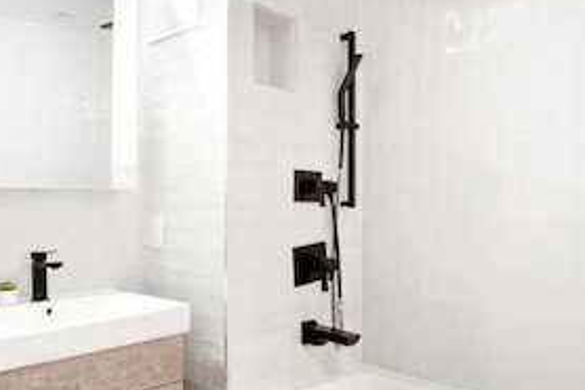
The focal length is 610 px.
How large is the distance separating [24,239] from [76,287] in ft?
0.91

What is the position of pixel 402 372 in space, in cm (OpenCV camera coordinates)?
(46, 75, 261)

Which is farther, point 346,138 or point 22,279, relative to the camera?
point 346,138

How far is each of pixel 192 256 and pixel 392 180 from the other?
925mm

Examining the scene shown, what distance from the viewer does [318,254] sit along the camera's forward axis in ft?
8.22

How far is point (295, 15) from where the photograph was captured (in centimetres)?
241

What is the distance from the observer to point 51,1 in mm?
2096

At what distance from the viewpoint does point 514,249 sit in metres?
2.25

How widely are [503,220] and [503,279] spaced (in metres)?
0.22

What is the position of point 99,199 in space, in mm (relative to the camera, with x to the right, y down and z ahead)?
(-747, 17, 2299)

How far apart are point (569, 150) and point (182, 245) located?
141 cm

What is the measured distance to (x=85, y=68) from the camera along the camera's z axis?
221cm

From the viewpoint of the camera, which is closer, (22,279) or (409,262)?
(22,279)

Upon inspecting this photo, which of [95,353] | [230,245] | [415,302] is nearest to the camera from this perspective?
[95,353]

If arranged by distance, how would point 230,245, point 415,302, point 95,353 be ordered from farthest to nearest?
point 415,302 → point 230,245 → point 95,353

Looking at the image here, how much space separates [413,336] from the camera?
2.56 meters

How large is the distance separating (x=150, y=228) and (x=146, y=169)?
241mm

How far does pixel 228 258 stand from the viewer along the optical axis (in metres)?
2.14

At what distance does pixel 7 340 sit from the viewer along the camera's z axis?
1560 millimetres

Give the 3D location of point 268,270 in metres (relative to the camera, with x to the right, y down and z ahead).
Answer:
(-0.10, 0.29, 2.29)

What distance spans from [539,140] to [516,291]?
0.55 meters

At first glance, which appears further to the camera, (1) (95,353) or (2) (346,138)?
(2) (346,138)

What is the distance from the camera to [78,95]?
2.19m
